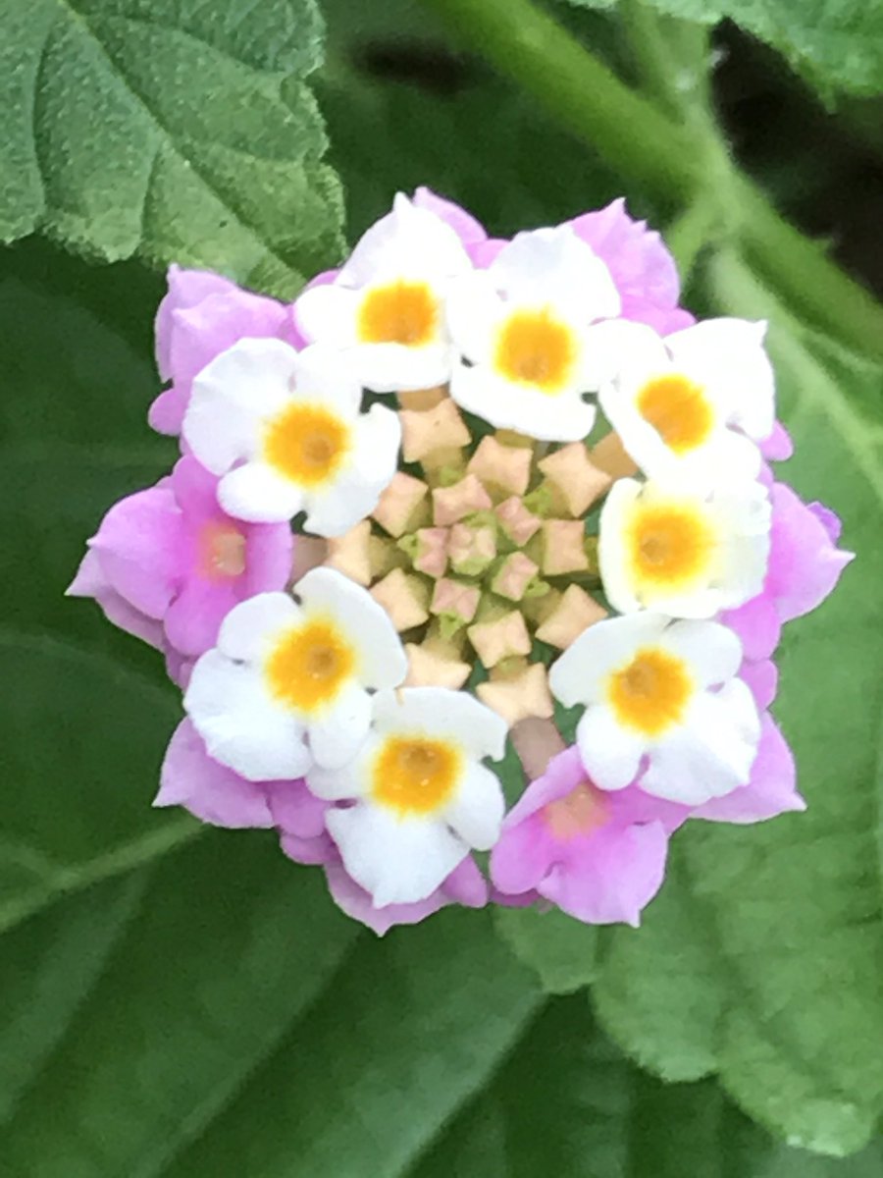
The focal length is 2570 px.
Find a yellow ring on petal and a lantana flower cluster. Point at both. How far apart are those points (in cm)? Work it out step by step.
Yellow ring on petal: pixel (416, 774), depth ≈ 9.9 cm
Lantana flower cluster: pixel (470, 565), depth ≈ 9.9 cm
Gap across the image ≈ 0.8 cm
Depth gap = 9.9 - 9.9 = 0.0 cm
Straight-line distance = sqrt(gap across the image^2 + depth gap^2) = sqrt(0.8^2 + 0.0^2) = 0.8 cm
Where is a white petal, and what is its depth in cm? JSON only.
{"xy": [394, 852], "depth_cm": 9.9}
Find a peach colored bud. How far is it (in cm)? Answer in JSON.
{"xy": [575, 477], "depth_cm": 10.0}
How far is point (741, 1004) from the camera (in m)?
0.123
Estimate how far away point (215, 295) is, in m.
0.101
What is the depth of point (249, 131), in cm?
10.5
